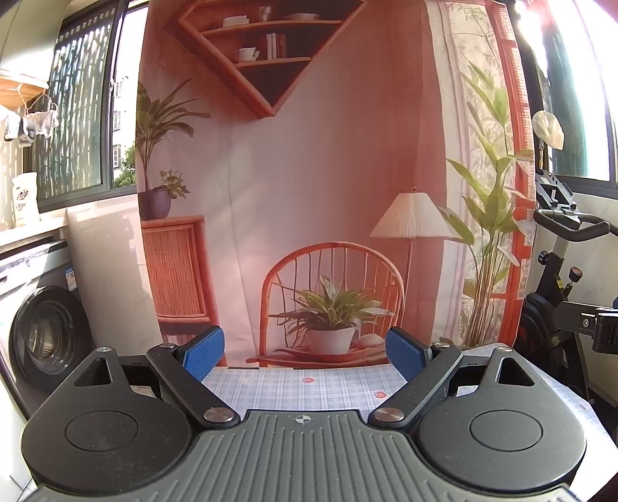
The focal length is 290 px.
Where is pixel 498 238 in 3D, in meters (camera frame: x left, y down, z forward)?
(-0.628, -0.071, 0.773)

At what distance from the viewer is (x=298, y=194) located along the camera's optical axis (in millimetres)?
727

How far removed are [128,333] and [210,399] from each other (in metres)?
1.503

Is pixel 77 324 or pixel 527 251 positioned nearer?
pixel 527 251

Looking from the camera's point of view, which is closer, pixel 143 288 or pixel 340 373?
pixel 340 373

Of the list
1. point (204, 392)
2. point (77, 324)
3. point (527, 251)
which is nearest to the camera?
point (204, 392)

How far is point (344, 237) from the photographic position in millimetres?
759

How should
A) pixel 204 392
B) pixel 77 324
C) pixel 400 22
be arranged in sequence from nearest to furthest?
1. pixel 204 392
2. pixel 400 22
3. pixel 77 324

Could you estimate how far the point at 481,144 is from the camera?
69.6 cm

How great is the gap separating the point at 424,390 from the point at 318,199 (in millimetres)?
691

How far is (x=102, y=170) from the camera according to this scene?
3.772 ft

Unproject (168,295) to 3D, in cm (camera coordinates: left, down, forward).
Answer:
(39.8, 10.2, 78.8)

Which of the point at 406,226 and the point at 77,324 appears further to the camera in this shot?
the point at 77,324

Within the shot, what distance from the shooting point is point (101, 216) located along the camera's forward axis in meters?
1.105

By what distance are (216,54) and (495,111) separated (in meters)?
0.849

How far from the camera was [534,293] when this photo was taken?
880 millimetres

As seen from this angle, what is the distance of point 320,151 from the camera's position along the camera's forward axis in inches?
27.53

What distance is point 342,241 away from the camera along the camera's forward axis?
761mm

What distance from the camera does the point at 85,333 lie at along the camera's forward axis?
1109 millimetres

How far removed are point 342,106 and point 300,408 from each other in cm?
74.4

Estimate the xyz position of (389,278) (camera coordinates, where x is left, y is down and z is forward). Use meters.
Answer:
(-0.246, 0.049, 0.796)

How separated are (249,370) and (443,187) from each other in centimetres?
74.6

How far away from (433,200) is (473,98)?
0.366 metres
